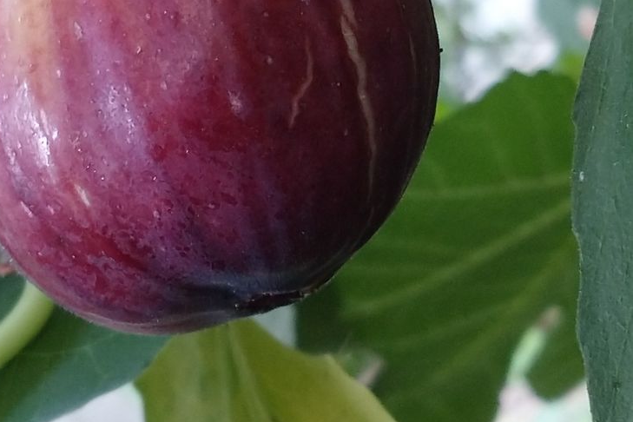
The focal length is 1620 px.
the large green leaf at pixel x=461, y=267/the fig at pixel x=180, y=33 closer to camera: fig
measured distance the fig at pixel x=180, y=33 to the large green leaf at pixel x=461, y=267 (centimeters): 12.9
